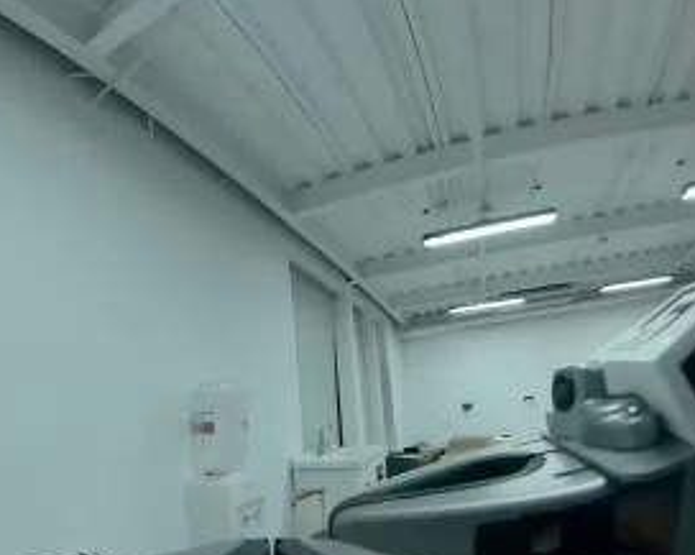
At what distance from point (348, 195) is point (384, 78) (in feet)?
3.195

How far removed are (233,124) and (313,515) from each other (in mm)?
2449

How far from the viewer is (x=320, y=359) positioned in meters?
3.766

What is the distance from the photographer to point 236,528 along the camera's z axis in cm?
142.4

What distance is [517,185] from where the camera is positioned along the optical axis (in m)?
3.483

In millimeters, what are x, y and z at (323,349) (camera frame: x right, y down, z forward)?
(-235, 723, 3866)

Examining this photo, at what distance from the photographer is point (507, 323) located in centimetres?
553.9

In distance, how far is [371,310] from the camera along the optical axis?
5035 mm

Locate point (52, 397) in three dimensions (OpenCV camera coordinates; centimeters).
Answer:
(-104.1, 40.3, 106.6)

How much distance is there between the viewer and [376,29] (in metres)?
1.886

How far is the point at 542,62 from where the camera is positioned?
2183 millimetres

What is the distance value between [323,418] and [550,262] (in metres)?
3.629

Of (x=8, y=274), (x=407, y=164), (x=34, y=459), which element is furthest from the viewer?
(x=407, y=164)

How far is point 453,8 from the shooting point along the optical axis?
181.3 cm

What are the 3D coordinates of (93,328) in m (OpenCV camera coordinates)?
(-1.015, 0.180, 1.323)

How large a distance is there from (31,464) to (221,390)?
91.4cm

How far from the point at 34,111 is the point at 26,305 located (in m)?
0.859

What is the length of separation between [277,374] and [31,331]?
1.801 m

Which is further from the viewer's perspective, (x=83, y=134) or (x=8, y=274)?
(x=83, y=134)

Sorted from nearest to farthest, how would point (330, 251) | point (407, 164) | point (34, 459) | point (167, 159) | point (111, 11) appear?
point (34, 459) < point (111, 11) < point (167, 159) < point (407, 164) < point (330, 251)

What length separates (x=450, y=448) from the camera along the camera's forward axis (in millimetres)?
4632

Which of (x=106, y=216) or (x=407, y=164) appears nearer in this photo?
(x=106, y=216)

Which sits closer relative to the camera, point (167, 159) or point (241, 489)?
point (241, 489)
